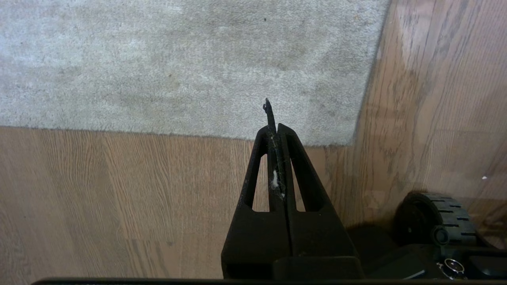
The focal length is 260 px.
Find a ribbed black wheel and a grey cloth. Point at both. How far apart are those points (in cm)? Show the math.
Ribbed black wheel: pixel (428, 210), depth ≈ 45.5 cm
Grey cloth: pixel (157, 66), depth ≈ 42.9 cm
Offset across the image ≈ 53.8 cm
Depth offset = 45.5 − 42.9 = 2.6 cm
Distance = √(offset across the image² + depth offset²) = √(53.8² + 2.6²) = 53.9 cm
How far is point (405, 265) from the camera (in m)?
0.34
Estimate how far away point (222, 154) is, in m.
0.51
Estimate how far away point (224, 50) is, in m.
0.41
